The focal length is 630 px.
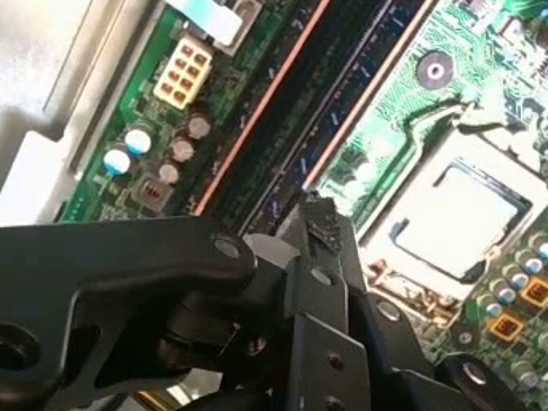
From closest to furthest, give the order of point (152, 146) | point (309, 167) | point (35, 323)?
1. point (35, 323)
2. point (309, 167)
3. point (152, 146)

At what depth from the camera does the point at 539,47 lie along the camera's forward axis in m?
0.201

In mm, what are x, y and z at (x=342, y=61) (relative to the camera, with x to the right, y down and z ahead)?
(21, -43, 195)

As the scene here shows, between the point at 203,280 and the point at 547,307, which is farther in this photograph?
the point at 547,307

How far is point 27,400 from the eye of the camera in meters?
0.065

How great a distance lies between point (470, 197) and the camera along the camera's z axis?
8.50 inches

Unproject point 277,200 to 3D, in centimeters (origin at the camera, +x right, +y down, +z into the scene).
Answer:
(0.1, -0.1, 19.8)

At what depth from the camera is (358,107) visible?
17.3 cm

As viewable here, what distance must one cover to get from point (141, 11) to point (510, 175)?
13.1cm

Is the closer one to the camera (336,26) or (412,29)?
(412,29)

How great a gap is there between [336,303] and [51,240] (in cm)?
5.1

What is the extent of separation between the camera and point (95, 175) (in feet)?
0.703

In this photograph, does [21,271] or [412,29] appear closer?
[21,271]

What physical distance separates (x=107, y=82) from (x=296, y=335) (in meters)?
0.144

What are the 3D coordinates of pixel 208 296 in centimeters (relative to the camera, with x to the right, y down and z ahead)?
(-1.1, 1.5, 10.2)

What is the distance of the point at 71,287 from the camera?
82 mm

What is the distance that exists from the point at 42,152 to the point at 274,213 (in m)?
0.082

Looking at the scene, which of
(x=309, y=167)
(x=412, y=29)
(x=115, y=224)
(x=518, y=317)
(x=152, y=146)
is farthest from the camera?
(x=518, y=317)

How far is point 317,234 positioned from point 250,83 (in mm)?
70

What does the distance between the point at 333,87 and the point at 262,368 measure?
0.119m

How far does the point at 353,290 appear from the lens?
12.8 centimetres

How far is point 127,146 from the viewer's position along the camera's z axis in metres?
0.206

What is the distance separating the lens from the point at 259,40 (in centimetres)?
19.3
